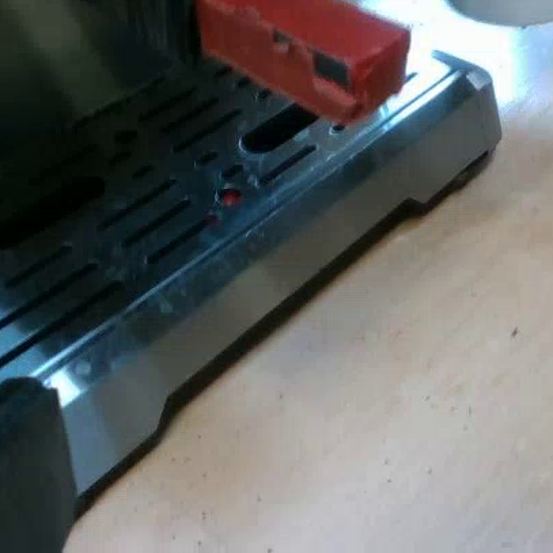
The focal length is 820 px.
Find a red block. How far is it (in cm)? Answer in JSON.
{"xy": [302, 37], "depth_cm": 16.7}
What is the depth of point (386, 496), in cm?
30.2
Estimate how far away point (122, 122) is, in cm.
39.3
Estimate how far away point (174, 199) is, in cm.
34.8
